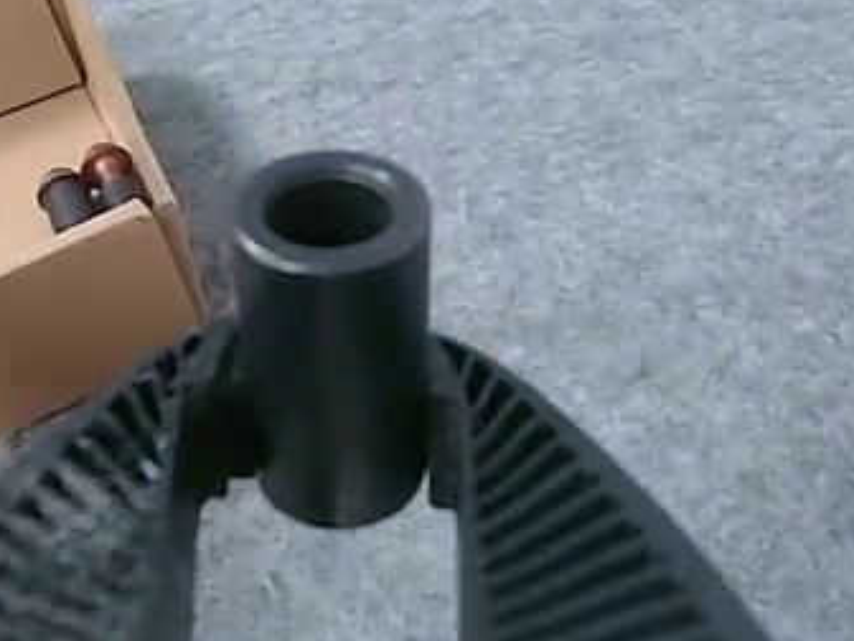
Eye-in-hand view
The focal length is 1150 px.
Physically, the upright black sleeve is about 4.3 cm in length.
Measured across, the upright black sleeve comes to 2.0 cm.
